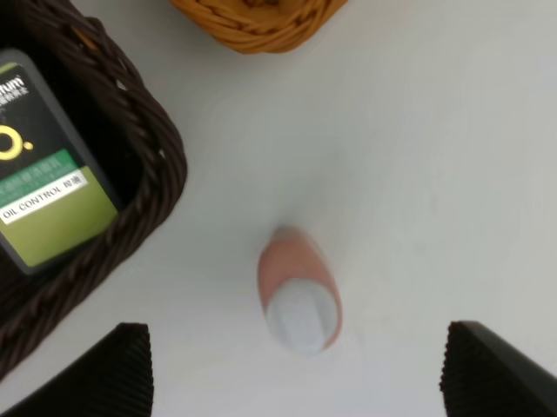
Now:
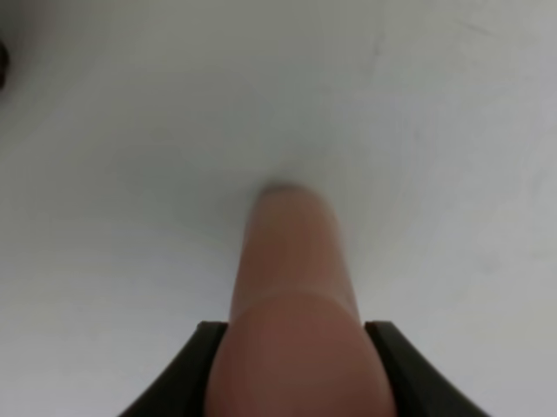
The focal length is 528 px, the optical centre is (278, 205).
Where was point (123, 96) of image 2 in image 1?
[221, 195]
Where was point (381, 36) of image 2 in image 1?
[336, 147]
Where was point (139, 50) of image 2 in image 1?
[226, 173]
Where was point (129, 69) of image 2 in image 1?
[222, 182]
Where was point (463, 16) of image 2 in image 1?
[372, 132]
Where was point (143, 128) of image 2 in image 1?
[231, 208]
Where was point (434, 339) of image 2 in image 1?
[402, 301]
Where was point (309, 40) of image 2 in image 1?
[303, 155]
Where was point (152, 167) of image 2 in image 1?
[237, 226]
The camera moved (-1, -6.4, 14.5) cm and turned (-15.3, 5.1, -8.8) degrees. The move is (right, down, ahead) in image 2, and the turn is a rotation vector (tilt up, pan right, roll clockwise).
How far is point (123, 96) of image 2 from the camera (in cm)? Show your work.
In image 1: (221, 195)
Lens distortion: small
With the camera's turn undone = (221, 195) rotated by (15.3, -5.1, 8.8) degrees = (183, 36)
Disparity in x = 183 − 123 = 60 px
Pixels from centre = 183 − 278 = -95 px
Depth = (focal length × move right − pixels from centre × move ahead) / disparity = (528 × (-1) − (-95) × 14.5) / 60 = (-528 − (-1377.5)) / 60 = 849.5 / 60 = 14.2 cm
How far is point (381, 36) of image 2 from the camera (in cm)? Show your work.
In image 1: (336, 147)
Lens distortion: small
With the camera's turn undone = (336, 147) rotated by (15.3, -5.1, 8.8) degrees = (311, 5)
Disparity in x = 311 − 381 = -70 px
Pixels from centre = 311 − 278 = 33 px
Depth = (focal length × move right − pixels from centre × move ahead) / disparity = (528 × (-1) − 33 × 14.5) / (-70) = (-528 − 478.5) / (-70) = -1006.5 / (-70) = 14.4 cm
